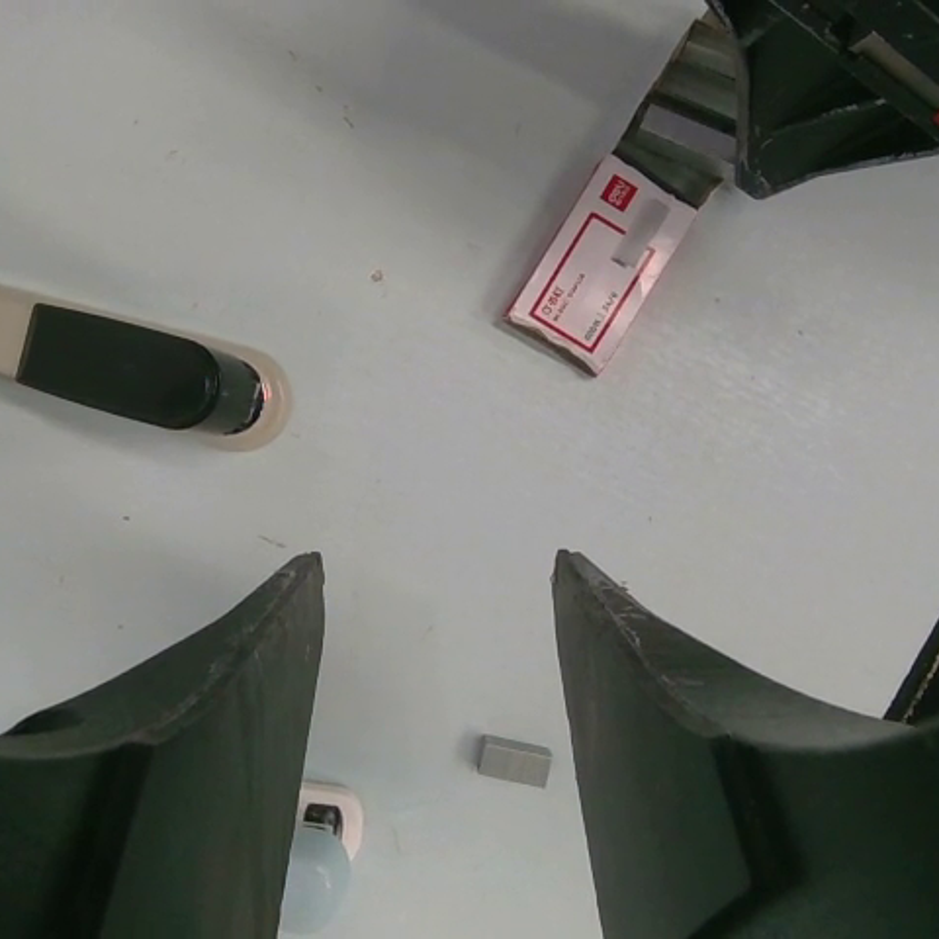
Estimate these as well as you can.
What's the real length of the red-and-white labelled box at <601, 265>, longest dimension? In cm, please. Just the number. 6.4
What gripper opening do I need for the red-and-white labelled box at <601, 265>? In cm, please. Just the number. 3.8
